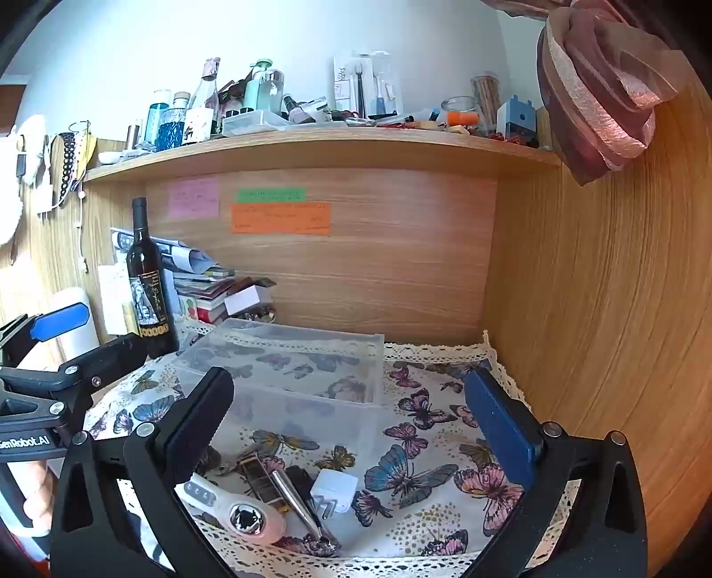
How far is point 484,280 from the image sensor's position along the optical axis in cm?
49.7

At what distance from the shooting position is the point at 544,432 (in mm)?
58

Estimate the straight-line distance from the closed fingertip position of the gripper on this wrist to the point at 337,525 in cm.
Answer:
17.8

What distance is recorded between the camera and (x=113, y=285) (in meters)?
0.406

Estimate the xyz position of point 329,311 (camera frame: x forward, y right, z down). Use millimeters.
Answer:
(553, -39, 33)

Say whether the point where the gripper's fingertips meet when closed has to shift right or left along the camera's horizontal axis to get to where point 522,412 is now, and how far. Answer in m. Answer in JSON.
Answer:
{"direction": "right", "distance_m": 0.054}

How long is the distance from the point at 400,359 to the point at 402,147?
33.9 centimetres

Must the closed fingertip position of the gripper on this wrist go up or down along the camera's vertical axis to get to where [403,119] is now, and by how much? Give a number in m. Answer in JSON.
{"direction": "up", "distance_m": 0.233}

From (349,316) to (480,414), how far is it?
18.37 inches

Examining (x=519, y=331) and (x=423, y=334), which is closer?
(x=519, y=331)

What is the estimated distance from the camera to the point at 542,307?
293mm

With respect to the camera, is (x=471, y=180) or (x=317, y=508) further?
(x=471, y=180)

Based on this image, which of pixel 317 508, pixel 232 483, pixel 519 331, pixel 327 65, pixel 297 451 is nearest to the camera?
pixel 317 508

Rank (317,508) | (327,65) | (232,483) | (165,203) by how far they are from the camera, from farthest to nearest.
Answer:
(165,203) > (327,65) > (232,483) > (317,508)

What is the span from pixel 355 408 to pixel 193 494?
0.609 feet

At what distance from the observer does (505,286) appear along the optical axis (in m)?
0.410

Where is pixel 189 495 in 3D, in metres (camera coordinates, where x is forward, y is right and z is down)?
(0.172, -0.149, 0.187)

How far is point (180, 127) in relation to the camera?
0.303 metres

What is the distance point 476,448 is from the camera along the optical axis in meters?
0.256

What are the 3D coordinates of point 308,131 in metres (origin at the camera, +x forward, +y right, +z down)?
(0.258, -0.044, -0.177)

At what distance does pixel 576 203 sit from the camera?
0.214 metres

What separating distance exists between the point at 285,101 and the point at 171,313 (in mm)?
426

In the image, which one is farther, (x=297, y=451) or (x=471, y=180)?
(x=471, y=180)

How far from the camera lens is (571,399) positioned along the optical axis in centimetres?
20.5

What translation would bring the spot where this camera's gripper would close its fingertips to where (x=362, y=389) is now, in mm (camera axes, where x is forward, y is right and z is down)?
(259, 19, 103)

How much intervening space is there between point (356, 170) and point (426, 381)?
0.382m

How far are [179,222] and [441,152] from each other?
0.553 metres
